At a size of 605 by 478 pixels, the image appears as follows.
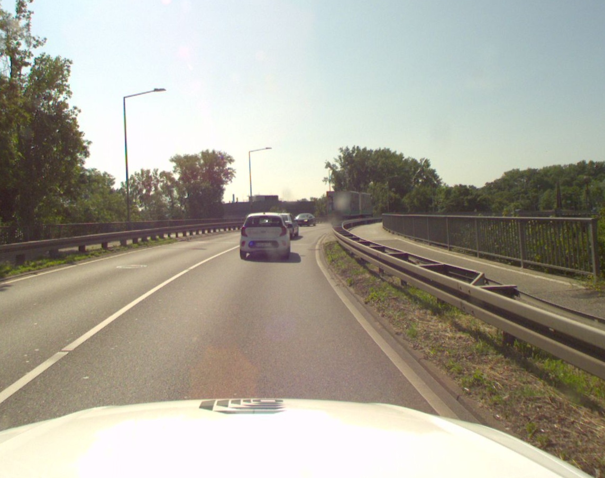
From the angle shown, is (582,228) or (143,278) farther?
(143,278)

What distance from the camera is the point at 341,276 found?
11387mm

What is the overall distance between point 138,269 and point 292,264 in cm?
422

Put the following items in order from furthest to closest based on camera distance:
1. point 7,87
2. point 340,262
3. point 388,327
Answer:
point 7,87, point 340,262, point 388,327

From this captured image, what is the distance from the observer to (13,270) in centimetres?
1164

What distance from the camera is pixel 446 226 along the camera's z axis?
1598 cm

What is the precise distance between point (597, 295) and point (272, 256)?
1059cm

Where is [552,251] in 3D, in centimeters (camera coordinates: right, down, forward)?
(434, 18, 988)

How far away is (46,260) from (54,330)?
870 cm

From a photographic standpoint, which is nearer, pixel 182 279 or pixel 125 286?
pixel 125 286

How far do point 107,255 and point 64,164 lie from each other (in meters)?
6.93

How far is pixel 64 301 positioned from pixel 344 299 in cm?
468

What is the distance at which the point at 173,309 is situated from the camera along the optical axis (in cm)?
783

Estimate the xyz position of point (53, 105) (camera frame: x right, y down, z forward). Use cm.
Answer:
(-1080, -565, 2050)

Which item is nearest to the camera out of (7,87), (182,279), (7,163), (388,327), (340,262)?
(388,327)

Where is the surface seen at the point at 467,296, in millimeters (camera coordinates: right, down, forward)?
(1586, 550, 5454)

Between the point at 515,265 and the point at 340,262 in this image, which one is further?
the point at 340,262

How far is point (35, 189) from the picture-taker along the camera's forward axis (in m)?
19.1

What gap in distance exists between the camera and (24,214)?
63.3ft

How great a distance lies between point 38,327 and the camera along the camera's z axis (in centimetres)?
631

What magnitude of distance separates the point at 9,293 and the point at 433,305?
7366mm

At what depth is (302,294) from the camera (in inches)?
365

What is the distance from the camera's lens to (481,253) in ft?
43.7
